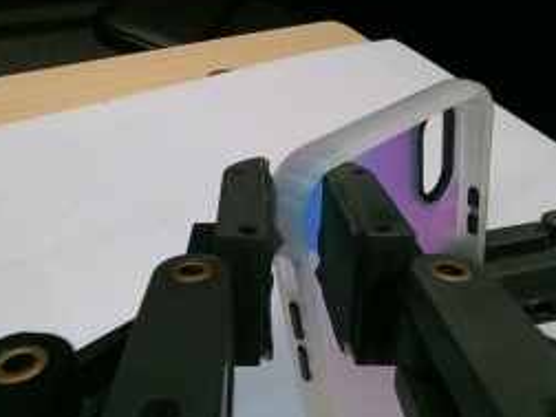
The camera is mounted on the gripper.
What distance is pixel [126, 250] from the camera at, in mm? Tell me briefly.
From the lens, pixel [126, 250] is about 304 millimetres away.
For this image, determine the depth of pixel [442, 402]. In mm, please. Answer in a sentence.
Relative to the camera, pixel [442, 402] sits at a depth of 70 millimetres.
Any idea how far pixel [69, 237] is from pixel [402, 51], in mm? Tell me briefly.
The distance separating pixel [69, 237] and pixel [402, 51] is roughly 467 millimetres.
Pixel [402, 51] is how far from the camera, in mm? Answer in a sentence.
Seen from the camera, pixel [402, 51] lies at a depth of 598 millimetres.
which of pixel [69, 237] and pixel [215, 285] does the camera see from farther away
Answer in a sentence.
Of pixel [69, 237] and pixel [215, 285], the camera is farther from pixel [69, 237].
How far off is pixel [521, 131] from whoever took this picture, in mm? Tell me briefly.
The range from the camera to pixel [521, 131] is 526 millimetres.
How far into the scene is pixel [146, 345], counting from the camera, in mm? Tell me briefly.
The scene depth at pixel [146, 345] is 60 millimetres.
